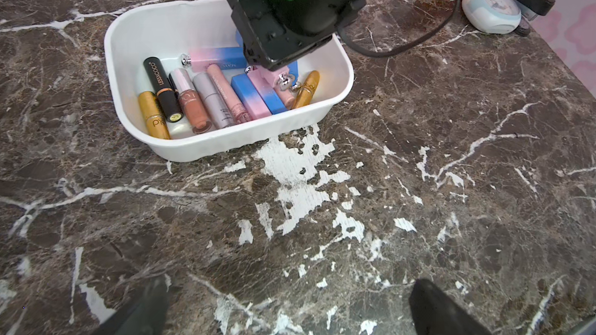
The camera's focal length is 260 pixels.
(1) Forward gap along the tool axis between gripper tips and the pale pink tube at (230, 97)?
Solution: about 23.5 centimeters
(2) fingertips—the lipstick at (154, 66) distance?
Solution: about 29.1 centimeters
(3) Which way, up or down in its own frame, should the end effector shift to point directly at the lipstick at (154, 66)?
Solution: up
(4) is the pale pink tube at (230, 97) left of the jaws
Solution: yes
